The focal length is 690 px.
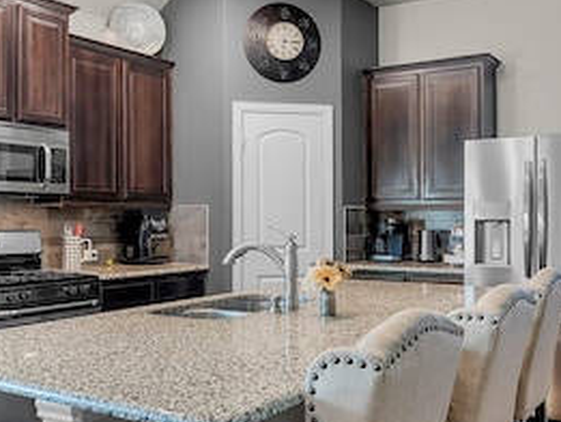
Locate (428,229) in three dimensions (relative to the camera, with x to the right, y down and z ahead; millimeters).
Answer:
(1161, 142, 5327)

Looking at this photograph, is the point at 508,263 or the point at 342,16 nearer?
the point at 508,263

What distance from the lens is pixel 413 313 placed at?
139 centimetres

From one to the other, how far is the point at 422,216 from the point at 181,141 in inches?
77.1

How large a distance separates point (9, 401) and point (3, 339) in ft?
1.29

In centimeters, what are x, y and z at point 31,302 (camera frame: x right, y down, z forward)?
(-130, 48, 363)

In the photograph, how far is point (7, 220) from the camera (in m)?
4.23

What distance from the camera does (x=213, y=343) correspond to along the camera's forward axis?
192 centimetres

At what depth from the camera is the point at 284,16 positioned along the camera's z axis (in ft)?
16.4

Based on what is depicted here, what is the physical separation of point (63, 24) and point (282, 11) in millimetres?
1614

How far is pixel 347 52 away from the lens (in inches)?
203

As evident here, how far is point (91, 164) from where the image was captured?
4.46 metres

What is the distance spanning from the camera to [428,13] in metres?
5.39

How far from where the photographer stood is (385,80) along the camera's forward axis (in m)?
5.19

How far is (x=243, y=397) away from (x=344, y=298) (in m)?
1.64

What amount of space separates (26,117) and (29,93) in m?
0.14

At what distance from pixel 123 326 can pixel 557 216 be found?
286 cm

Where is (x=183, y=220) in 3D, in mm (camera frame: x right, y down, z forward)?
(-707, 71, 5061)

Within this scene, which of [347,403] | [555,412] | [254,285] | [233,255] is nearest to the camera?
[347,403]

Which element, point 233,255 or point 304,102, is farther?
point 304,102

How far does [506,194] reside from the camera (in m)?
4.26

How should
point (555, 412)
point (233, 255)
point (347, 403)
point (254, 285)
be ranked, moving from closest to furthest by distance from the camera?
point (347, 403), point (233, 255), point (555, 412), point (254, 285)

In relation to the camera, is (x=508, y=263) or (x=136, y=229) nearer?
(x=508, y=263)
